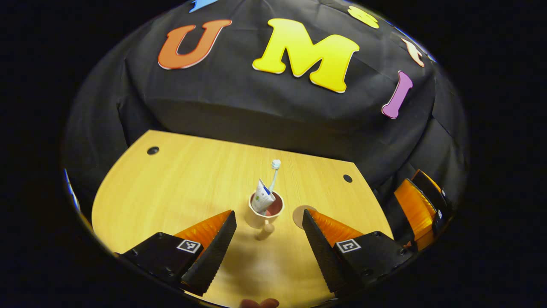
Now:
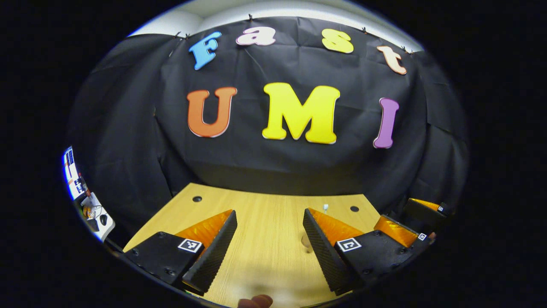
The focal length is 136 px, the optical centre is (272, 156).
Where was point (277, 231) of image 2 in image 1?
[269, 156]
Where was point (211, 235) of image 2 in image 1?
on the gripper
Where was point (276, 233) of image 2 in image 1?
[268, 157]
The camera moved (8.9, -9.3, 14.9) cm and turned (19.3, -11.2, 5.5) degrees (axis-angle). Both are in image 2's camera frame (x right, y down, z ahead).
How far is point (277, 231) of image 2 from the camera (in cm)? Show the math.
Same point in image 1: (269, 156)
Lens distortion: too large to triangulate
Depth ≈ 37.8 cm
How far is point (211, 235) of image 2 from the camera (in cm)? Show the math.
Same point in image 1: it moves with the camera, so can't triangulate
Depth ≈ 8.8 cm
